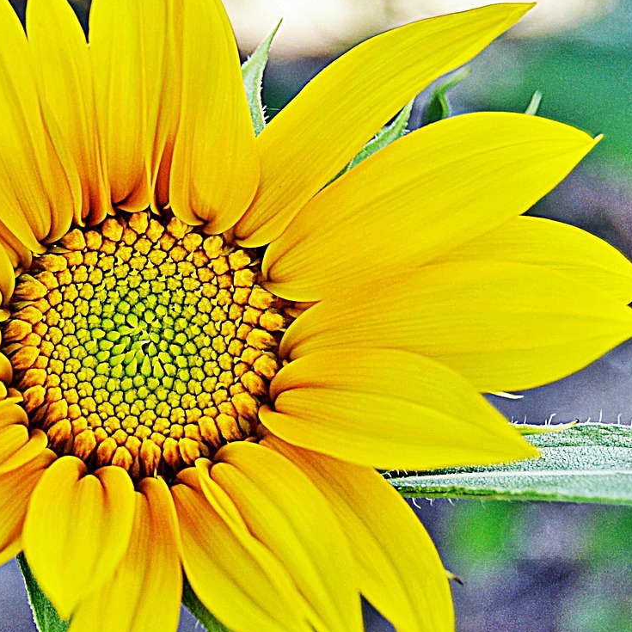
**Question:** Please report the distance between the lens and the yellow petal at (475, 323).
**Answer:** 8.6 in

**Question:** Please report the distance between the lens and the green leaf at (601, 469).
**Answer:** 8.8 in

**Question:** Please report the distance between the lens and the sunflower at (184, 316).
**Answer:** 9.4 in

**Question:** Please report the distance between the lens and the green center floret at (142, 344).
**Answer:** 9.3 in

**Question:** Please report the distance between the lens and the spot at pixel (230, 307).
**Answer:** 9.4 in

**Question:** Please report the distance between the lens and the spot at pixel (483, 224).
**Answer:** 8.7 in

